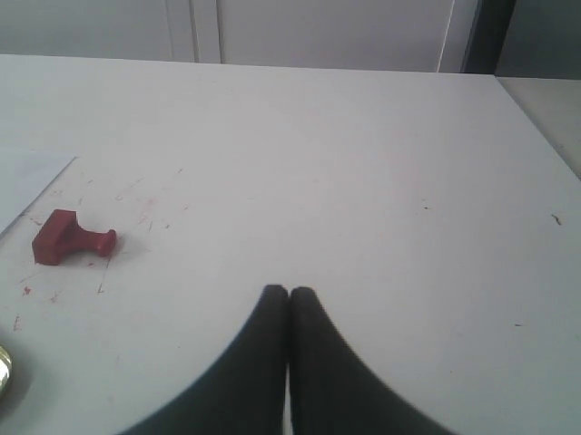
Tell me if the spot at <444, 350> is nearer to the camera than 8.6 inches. No.
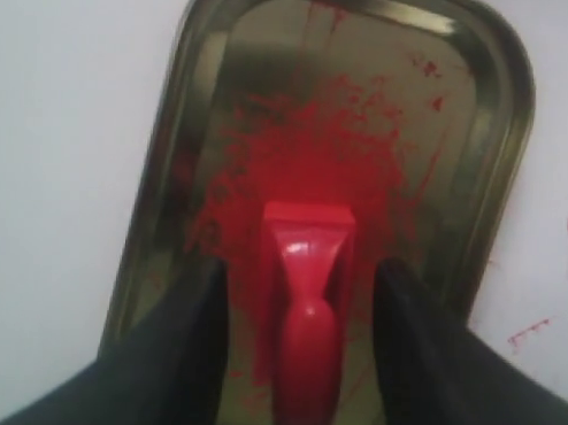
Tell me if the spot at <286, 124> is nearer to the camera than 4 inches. No.
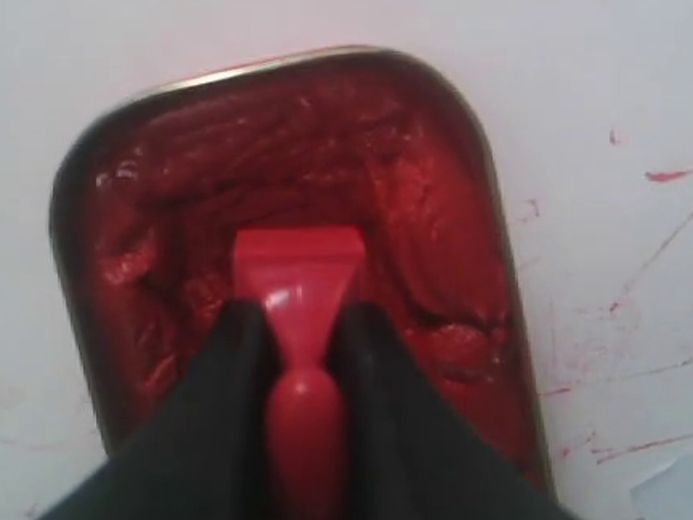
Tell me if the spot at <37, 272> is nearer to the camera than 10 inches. Yes.
